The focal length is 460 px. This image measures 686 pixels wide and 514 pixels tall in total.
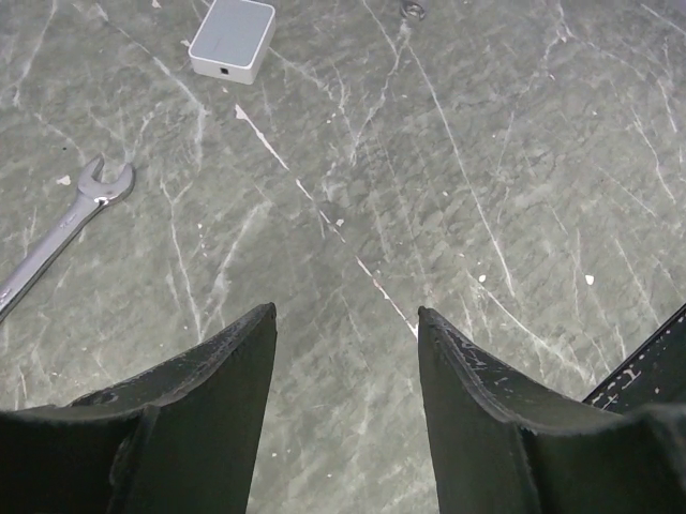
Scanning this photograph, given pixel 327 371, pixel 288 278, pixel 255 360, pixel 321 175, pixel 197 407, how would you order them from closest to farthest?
pixel 197 407, pixel 255 360, pixel 327 371, pixel 288 278, pixel 321 175

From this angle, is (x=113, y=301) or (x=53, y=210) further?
(x=53, y=210)

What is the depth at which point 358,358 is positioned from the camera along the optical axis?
0.386 metres

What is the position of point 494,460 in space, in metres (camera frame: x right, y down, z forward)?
(0.021, 0.029, 0.063)

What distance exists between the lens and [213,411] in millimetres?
89

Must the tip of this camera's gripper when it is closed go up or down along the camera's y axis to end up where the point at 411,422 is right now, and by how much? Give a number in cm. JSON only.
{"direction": "down", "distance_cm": 11.4}

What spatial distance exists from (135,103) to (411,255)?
32.4 centimetres

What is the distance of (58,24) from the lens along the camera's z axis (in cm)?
52.7

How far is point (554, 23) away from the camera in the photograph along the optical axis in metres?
0.586

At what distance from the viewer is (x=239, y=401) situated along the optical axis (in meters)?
0.108

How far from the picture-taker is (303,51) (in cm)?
53.3

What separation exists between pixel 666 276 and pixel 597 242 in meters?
0.073

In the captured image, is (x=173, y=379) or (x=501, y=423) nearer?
(x=501, y=423)

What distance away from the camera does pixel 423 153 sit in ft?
1.577

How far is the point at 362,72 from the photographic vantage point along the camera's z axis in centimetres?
52.5

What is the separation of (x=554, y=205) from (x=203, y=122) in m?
0.370

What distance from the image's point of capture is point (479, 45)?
0.557 m

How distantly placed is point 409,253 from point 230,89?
263 millimetres

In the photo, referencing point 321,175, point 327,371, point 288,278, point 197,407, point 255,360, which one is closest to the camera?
point 197,407

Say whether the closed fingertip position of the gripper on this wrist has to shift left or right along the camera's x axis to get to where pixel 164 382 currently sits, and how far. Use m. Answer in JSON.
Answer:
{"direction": "left", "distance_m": 0.034}

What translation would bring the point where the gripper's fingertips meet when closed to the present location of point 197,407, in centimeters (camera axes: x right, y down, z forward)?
(-2.6, 0.8, -6.8)

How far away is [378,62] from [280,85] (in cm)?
11.9

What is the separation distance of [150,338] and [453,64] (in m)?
0.440

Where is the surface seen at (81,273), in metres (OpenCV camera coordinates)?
(-0.222, 0.014, 0.404)

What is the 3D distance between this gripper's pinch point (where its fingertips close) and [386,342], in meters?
0.253

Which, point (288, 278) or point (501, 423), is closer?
point (501, 423)

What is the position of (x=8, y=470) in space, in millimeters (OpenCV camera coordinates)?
(-31, 20, 43)
